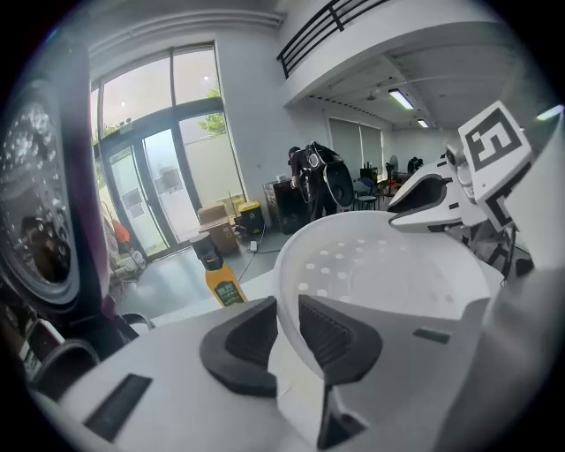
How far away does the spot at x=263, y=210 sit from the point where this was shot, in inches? 98 inches
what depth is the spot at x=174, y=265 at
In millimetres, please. 1929 millimetres
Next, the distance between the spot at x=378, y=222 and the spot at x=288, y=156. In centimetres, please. 281 centimetres
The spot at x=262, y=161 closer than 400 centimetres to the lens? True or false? true
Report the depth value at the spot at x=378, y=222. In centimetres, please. 16 centimetres
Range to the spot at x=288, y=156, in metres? 2.54 metres
